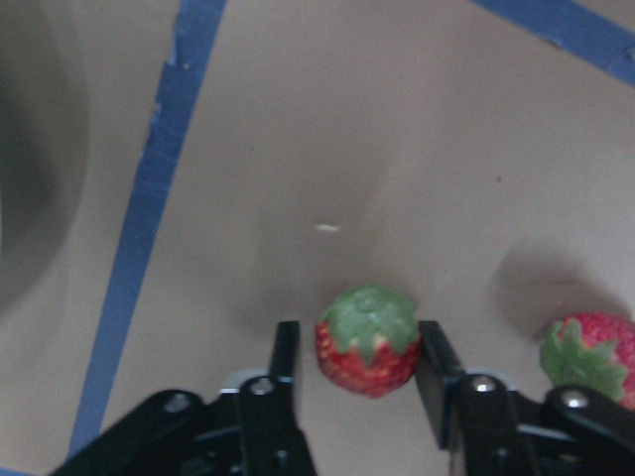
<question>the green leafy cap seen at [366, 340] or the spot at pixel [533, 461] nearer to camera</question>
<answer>the spot at pixel [533, 461]</answer>
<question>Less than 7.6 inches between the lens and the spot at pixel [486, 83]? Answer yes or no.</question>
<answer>yes</answer>
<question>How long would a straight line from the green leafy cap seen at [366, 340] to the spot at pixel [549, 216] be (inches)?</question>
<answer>2.5 inches</answer>
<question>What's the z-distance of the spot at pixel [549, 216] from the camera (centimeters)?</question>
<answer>13.4 centimeters</answer>
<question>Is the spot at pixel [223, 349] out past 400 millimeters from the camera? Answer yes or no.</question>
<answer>no</answer>
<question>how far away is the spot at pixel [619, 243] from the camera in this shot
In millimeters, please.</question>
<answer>139 millimeters</answer>
